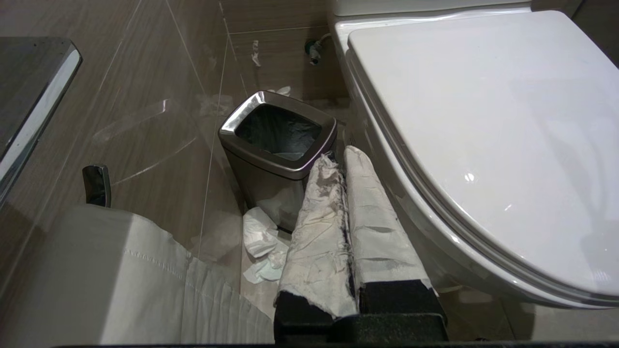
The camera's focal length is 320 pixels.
| the spot at pixel (469, 309) to the spot at pixel (580, 186) depth separation | 33.2 cm |
| camera-nearest of the spot at pixel (117, 50) and the spot at pixel (187, 155) | the spot at pixel (117, 50) |
| depth to the spot at pixel (526, 310) | 69.4 cm |
| the spot at pixel (469, 309) to the spot at pixel (187, 155) dist | 67.2 cm |
| larger camera distance the spot at pixel (111, 17) or the spot at pixel (358, 90) | the spot at pixel (358, 90) |
| d(the spot at pixel (111, 17), the spot at pixel (358, 90)) | 34.8 cm |
